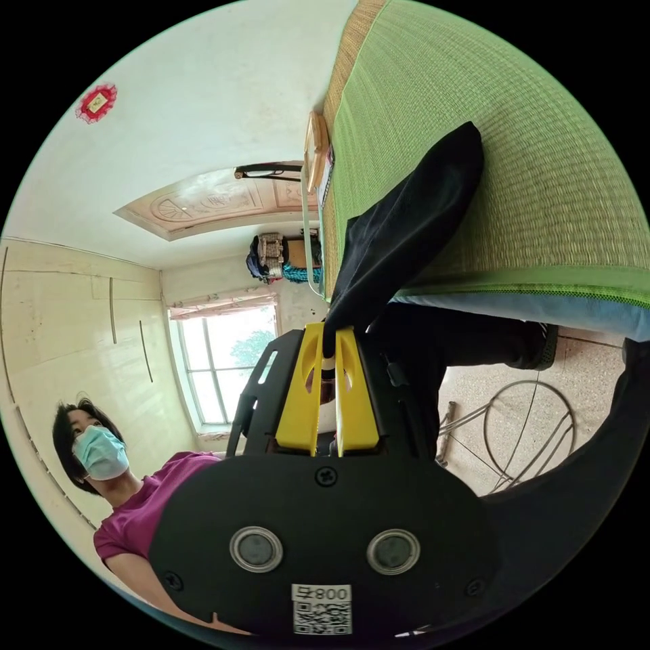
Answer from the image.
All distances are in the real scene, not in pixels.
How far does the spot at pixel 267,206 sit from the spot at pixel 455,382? Approx. 2.573 meters
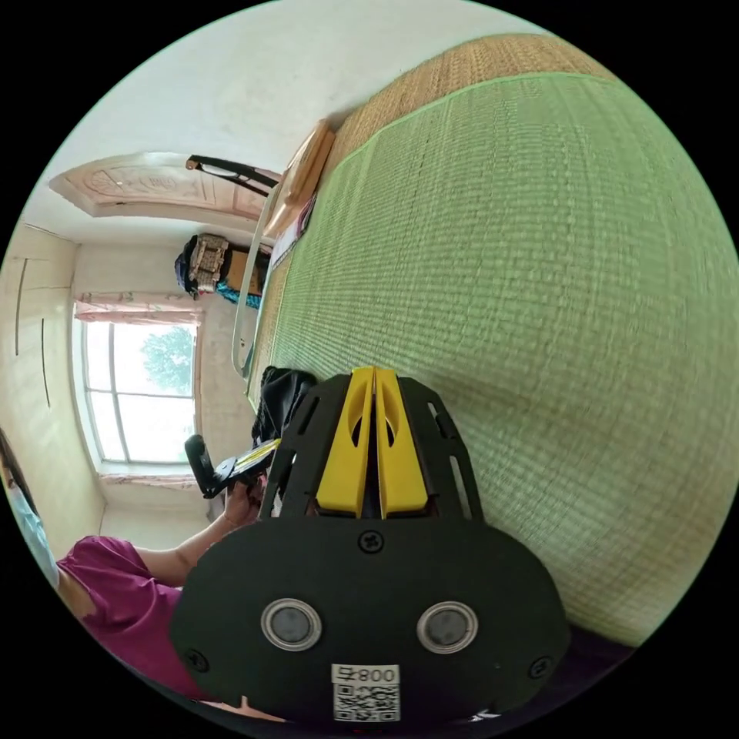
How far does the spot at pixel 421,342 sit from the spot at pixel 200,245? Approx. 2.604 meters
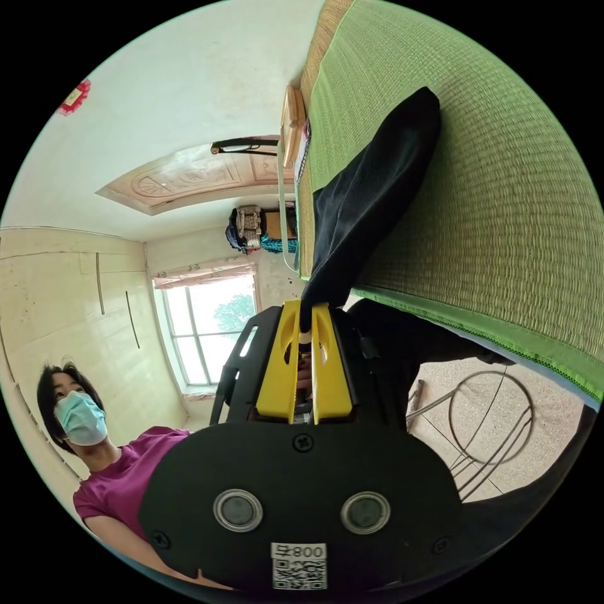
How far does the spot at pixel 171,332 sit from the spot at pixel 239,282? Approx. 2.272 meters
